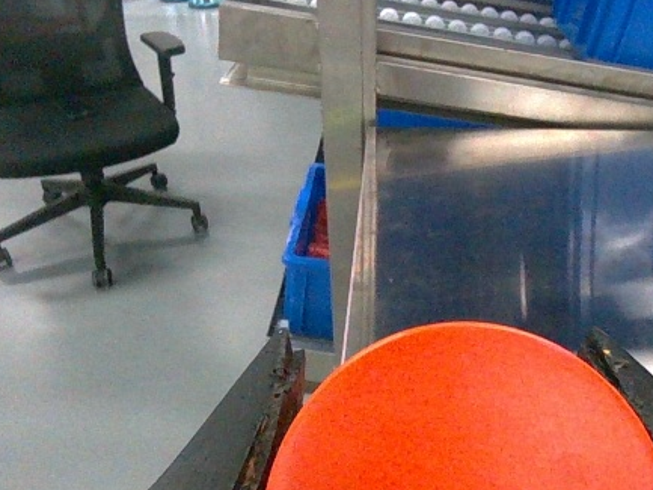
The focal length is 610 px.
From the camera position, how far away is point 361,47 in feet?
2.245

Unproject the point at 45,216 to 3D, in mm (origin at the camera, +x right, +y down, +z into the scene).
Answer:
(-852, -90, 1934)

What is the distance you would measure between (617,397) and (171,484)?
0.173 feet

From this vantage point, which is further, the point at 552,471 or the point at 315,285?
the point at 315,285

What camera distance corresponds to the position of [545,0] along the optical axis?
3.606ft

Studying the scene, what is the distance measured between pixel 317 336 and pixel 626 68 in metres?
0.648

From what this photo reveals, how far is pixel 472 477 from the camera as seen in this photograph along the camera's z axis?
6.4 cm

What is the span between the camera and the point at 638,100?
0.714 m

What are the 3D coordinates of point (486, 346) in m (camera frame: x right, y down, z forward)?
(0.019, 0.012, 0.072)

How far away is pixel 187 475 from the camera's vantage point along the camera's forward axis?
7.1 centimetres

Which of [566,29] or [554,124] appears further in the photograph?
[566,29]

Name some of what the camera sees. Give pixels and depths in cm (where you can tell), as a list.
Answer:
- office chair [56,70]
- orange ball [471,448]: 6.5 cm

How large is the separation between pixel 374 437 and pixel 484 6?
1153mm

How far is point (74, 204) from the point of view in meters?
1.954

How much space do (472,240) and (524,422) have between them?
18.22 inches

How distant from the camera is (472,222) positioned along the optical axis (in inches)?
21.36

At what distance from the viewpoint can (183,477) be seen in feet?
0.234

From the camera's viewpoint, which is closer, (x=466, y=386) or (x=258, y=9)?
(x=466, y=386)
